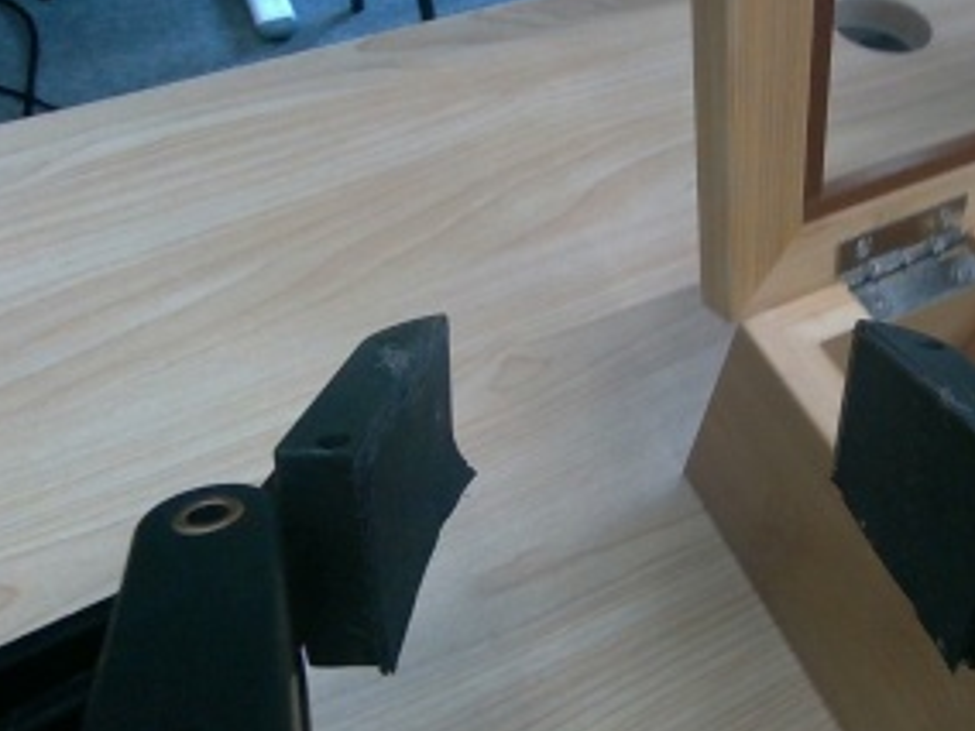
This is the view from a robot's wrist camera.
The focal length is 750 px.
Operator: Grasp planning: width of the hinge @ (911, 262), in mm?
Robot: Side to side, the width of the hinge @ (911, 262) is about 20 millimeters.
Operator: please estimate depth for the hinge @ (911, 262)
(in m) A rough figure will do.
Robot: From where the picture was taken, the hinge @ (911, 262) is about 0.17 meters away.
